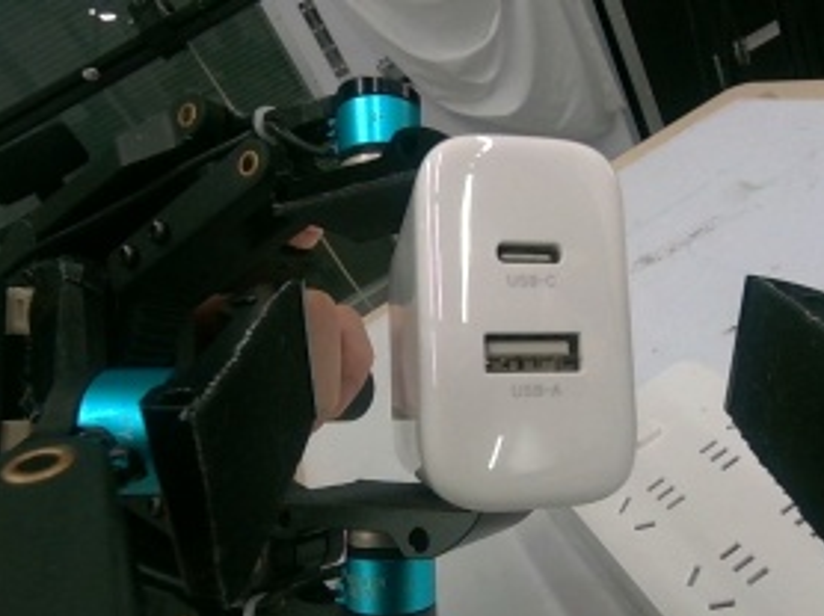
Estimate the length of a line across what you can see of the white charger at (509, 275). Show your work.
Real size ≈ 5.0 cm
Endpoints: (505, 136), (516, 509)
Size in pixels = √((516 - 505)² + (509 - 136)²) = 373 px
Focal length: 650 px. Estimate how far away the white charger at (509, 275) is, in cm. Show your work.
Distance = focal length × real size / size in pixels = 650 × 5.0 / 373 = 8.7 cm
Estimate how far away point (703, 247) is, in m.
0.427
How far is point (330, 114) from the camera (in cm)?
11.3
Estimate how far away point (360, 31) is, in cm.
168.1
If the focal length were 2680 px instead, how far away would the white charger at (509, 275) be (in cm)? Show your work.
Distance = focal length × real size / size in pixels = 2680 × 5.0 / 373 = 35.9 cm
